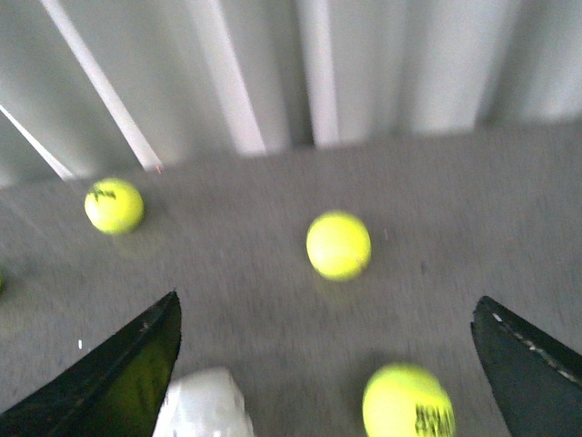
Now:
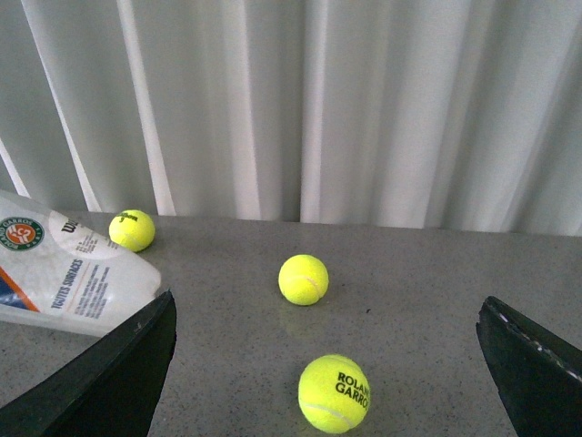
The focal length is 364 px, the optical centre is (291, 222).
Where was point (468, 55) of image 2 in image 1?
out of view
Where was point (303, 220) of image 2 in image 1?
[319, 143]
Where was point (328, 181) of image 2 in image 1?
[345, 90]
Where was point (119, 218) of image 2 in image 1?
[93, 197]
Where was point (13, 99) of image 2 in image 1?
out of view
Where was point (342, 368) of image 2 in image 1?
[418, 394]
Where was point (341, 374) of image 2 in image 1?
[419, 406]
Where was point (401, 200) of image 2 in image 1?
[443, 97]
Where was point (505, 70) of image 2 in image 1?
out of view
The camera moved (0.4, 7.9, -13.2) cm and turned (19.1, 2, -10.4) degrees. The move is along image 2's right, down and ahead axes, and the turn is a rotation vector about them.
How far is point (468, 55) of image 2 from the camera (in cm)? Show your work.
In image 1: out of view, so can't triangulate
Estimated depth: about 54.1 cm
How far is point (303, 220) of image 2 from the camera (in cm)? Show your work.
In image 1: (319, 143)
Lens distortion: small
Corrected for the turn = (319, 143) rotated by (-19.1, -2, 10.4) degrees = (309, 270)
Disparity in y = 270 - 220 = 50 px
Pixels from centre = 270 - 222 = 48 px
Depth = (focal length * move down - pixels from centre * move ahead) / disparity = (364 * 7.9 - 48 * (-13.2)) / 50 = (2875.6 - (-633.6)) / 50 = 3509.2 / 50 = 70.2 cm
